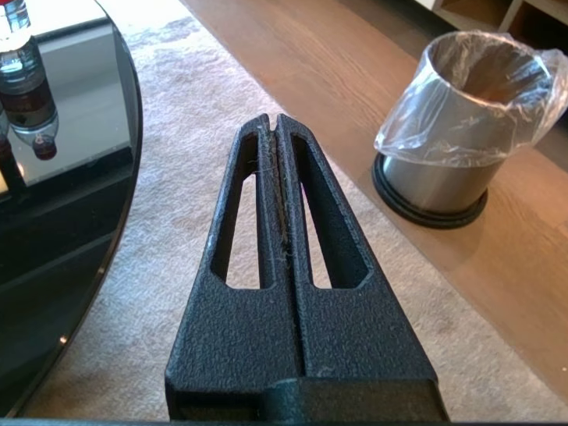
* **the round glossy black desk to the trash bin straight line (inches):** 23
* **closer: the trash bin or the round glossy black desk:** round glossy black desk
* **the trash bin - width (inches):** 7
* **the trash bin tip-to-tip length (inches):** 15
